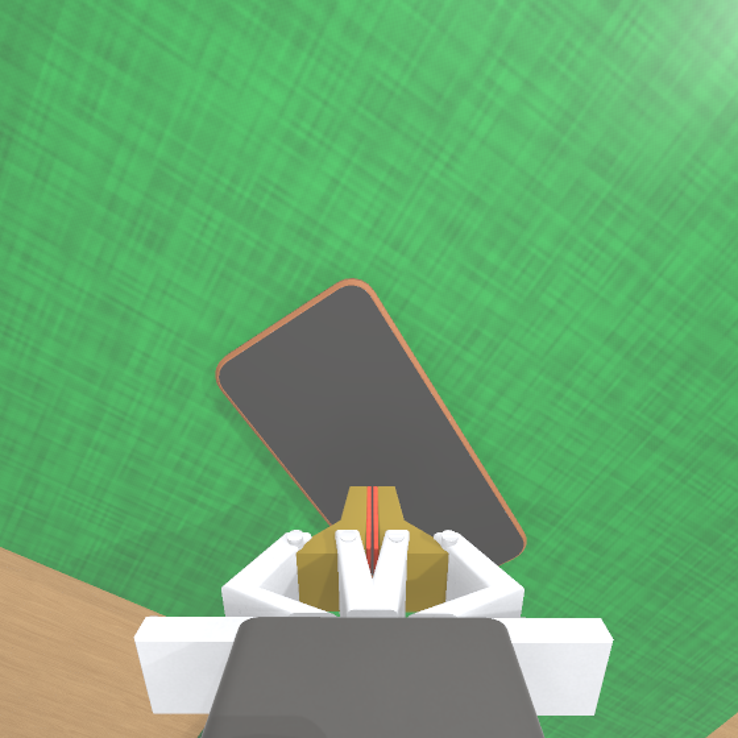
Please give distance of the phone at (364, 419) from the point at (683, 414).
roughly 140 millimeters
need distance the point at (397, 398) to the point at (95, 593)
roughly 1205 millimeters
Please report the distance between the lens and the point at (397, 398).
roughly 164 millimeters
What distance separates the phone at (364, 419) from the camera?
roughly 166 millimeters
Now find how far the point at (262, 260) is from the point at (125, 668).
roughly 1382 millimeters
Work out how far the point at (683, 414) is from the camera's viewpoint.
roughly 177 millimeters
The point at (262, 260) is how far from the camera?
roughly 154 millimeters
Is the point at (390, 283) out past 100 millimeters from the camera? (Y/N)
Y
